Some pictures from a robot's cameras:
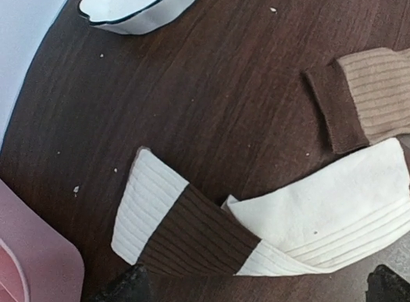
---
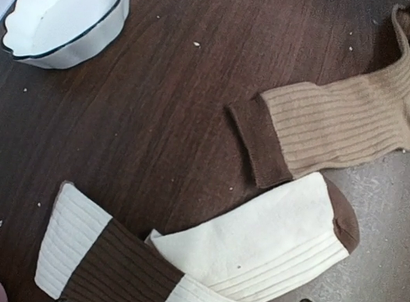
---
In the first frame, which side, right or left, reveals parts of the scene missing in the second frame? Left.
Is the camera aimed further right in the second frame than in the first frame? Yes.
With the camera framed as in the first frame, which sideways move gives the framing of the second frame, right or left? Right.
